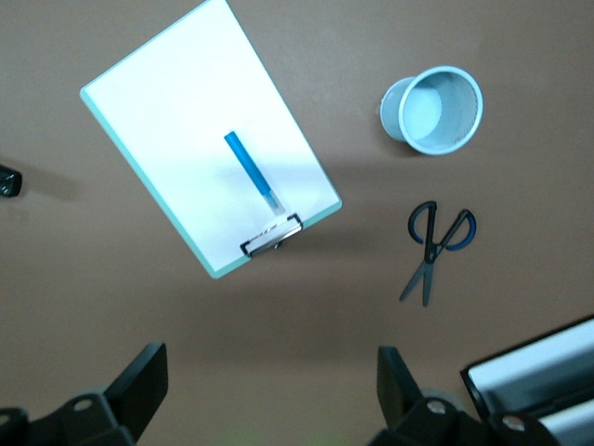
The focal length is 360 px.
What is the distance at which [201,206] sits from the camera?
1.653 ft

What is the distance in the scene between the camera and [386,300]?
0.55 m

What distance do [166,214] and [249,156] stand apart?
0.15 meters

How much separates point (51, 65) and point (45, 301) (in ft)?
1.12

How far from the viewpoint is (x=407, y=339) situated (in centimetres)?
56.9

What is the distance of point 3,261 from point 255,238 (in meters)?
0.38

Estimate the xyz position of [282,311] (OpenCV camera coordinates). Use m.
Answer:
(-0.026, 0.134, 0.554)

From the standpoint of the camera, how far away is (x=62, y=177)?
1.615 feet

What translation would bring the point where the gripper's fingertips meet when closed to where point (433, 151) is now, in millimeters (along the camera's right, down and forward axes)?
(159, -140, 230)

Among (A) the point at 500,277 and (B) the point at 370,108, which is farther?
(A) the point at 500,277

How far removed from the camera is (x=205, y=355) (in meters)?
0.57

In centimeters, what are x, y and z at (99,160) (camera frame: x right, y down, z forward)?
(-27.2, -8.8, 48.6)

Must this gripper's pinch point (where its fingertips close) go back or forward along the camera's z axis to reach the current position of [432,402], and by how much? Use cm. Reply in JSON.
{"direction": "back", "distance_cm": 5.7}

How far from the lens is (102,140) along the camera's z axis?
479 millimetres

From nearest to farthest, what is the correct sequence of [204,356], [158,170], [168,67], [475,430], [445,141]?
[475,430]
[445,141]
[168,67]
[158,170]
[204,356]

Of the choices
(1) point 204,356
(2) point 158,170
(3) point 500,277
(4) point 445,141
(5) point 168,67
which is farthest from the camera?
(1) point 204,356

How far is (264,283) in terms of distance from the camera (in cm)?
54.1

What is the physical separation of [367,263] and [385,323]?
0.11 m

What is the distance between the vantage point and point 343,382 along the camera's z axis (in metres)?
0.59

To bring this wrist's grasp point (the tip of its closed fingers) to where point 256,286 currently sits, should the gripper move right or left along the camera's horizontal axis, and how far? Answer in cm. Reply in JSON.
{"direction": "left", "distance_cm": 5.3}

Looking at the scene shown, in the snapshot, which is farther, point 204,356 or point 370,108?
point 204,356

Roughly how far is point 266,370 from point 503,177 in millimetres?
462

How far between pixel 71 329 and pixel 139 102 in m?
0.37

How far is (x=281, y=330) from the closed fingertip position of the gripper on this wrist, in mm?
414

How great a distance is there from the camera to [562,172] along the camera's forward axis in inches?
19.53

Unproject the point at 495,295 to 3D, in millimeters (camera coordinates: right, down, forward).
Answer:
(301, 108, 548)

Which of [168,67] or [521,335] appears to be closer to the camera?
[168,67]
